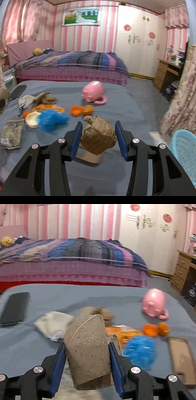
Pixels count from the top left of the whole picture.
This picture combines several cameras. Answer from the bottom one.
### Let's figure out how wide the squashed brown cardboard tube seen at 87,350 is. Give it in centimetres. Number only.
3.6

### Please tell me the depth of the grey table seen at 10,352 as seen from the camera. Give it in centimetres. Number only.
23.9

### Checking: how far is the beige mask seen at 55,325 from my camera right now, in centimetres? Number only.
28.7

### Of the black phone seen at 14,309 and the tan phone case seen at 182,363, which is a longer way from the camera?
black phone

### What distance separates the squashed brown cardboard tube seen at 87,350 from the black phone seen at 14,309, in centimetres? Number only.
33.2

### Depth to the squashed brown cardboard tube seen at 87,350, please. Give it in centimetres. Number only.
9.9

